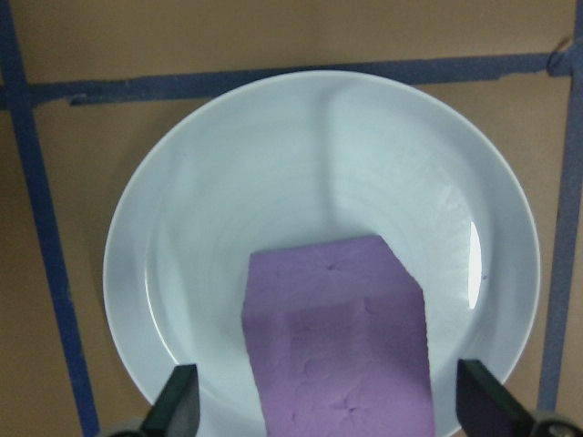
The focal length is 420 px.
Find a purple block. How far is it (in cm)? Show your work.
Pixel: (334, 331)
Endpoints: (247, 349), (425, 334)
Span in the image = √((425 − 247)² + (349 − 334)²) = 179 px
True span ≈ 5.9 cm
Distance from the camera = focal length × true span ÷ span in the image = 420 × 5.9 ÷ 179 = 13.8 cm
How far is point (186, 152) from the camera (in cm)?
17.7
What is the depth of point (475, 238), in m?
0.193
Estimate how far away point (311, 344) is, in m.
0.139
